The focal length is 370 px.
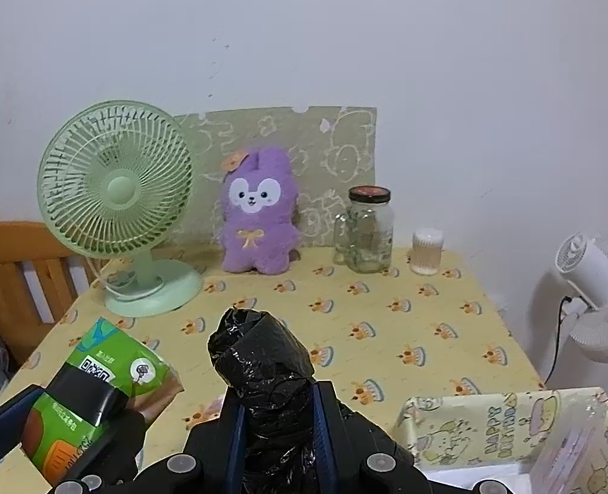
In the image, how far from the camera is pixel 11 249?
27.69 inches

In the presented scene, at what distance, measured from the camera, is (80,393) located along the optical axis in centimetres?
11.6

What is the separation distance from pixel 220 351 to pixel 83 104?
745mm

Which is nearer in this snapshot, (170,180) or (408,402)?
(408,402)

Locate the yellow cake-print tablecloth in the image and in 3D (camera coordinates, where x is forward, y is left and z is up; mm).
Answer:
(402,309), at (530, -147, -90)

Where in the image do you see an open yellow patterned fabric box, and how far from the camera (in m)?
(491, 423), 0.238 m

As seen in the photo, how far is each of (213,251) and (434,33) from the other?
2.018ft

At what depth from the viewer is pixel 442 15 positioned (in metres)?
0.56

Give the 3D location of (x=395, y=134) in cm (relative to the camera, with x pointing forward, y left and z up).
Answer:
(66.4, -17.3, 21.5)

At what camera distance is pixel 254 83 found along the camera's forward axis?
2.059 feet

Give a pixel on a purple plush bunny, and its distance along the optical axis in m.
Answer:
[261,216], 0.618 m

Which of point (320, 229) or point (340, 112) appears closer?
point (340, 112)

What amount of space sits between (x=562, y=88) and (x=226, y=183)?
73.9 cm

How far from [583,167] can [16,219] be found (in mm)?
1347

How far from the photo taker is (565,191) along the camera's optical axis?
687 millimetres

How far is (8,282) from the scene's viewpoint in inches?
29.18

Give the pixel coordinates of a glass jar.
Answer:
[369, 231]

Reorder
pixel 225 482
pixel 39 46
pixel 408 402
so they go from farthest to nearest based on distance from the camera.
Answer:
1. pixel 39 46
2. pixel 408 402
3. pixel 225 482

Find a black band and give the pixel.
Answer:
[91,399]

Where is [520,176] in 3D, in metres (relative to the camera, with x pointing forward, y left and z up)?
(0.682, -0.460, 0.165)

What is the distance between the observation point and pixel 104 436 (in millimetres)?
100

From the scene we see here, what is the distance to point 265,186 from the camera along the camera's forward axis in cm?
62.7

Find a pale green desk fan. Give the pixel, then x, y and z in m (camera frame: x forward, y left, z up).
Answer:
(118, 195), at (0.408, 0.224, 0.069)
